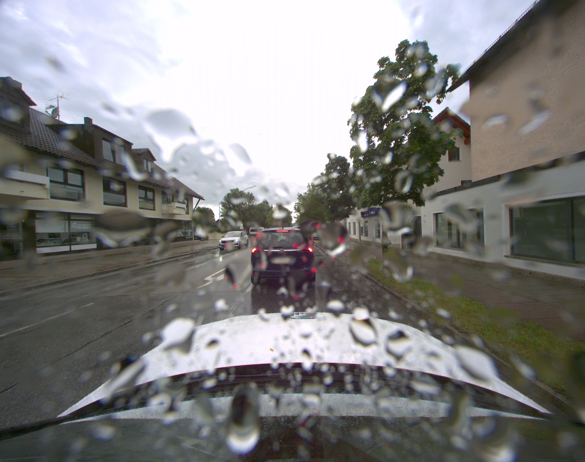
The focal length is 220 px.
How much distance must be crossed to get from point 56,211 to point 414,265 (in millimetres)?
19876

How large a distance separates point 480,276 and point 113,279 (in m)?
11.3

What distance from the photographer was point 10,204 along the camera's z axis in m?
11.2

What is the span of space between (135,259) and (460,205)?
1701 centimetres

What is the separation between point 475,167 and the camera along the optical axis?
1192cm

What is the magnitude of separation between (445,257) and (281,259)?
26.1 feet

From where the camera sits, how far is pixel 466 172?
1555 cm

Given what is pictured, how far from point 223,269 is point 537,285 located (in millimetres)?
9407

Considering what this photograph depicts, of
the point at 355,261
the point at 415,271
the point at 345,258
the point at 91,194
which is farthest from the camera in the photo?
the point at 91,194

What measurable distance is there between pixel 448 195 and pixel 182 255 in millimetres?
16157

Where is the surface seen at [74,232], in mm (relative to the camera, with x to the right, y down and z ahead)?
(-14766, 147, 14571)

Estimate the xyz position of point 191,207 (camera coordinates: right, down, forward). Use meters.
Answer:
(-14.08, -2.86, 29.21)

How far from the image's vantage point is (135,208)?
19.5 m

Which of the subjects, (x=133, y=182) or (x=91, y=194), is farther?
(x=133, y=182)

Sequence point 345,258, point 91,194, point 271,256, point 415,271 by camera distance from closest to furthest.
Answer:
point 271,256
point 415,271
point 345,258
point 91,194

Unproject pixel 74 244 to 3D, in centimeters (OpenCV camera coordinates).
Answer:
(-1438, 95, 1417)

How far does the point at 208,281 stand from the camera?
6.70 m

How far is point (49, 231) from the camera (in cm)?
1314

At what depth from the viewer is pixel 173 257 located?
14383mm

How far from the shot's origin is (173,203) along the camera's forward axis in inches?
907

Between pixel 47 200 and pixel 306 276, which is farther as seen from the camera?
pixel 47 200

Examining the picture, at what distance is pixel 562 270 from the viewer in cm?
521

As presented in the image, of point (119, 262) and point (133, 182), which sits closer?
point (119, 262)
